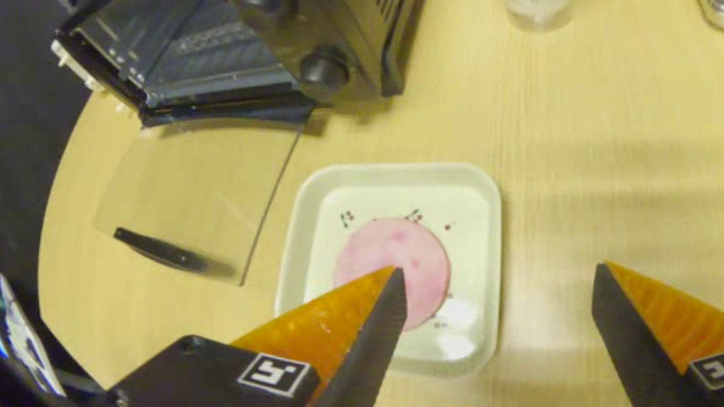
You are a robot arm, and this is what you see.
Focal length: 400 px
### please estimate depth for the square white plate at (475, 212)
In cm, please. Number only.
24.7

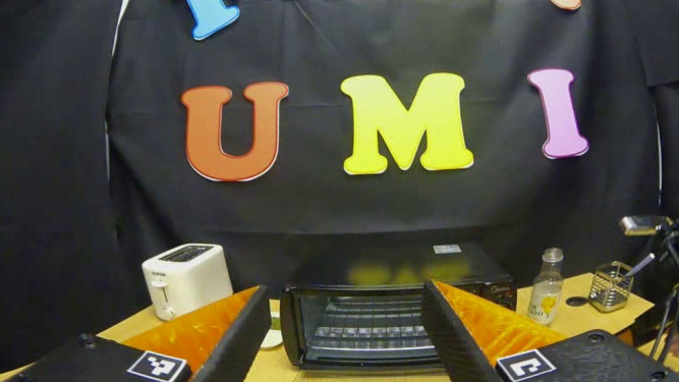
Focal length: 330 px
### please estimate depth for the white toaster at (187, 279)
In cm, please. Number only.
55.5

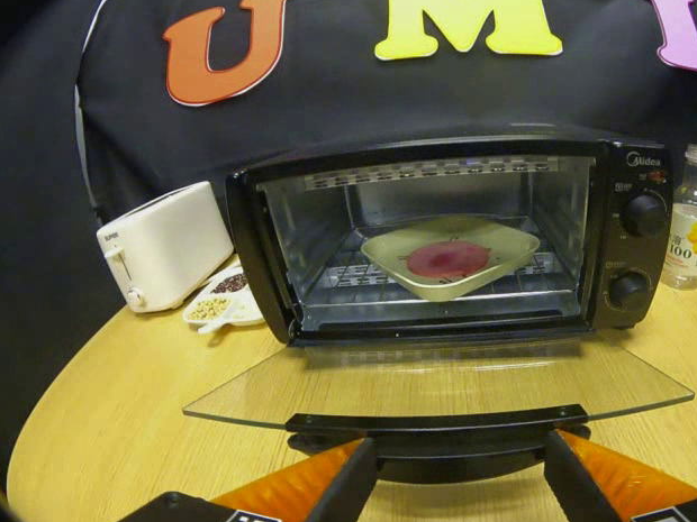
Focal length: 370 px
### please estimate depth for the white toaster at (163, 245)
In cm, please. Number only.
46.7

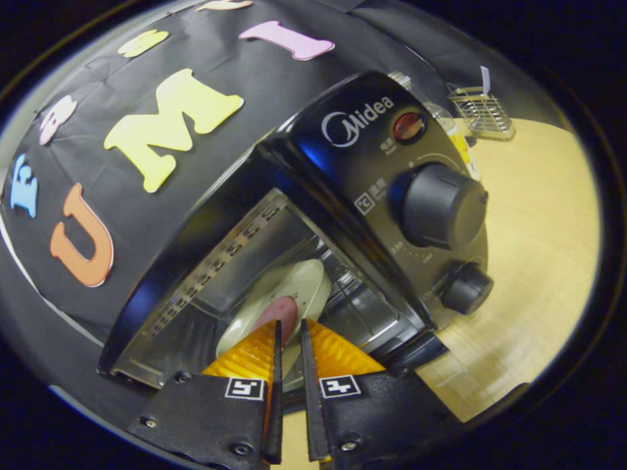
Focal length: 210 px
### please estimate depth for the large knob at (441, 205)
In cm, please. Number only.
6.0

